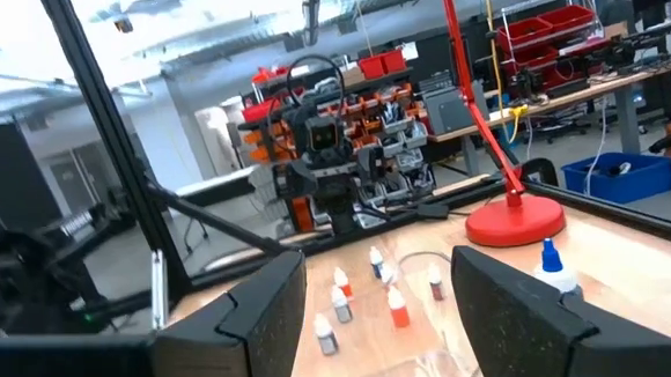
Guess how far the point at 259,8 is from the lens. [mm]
4584 millimetres
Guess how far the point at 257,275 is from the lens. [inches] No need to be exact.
3 inches
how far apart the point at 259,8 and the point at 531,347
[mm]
5124 millimetres
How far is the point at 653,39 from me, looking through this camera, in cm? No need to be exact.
310 centimetres
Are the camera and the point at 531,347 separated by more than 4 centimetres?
Yes
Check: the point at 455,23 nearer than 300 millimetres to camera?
No
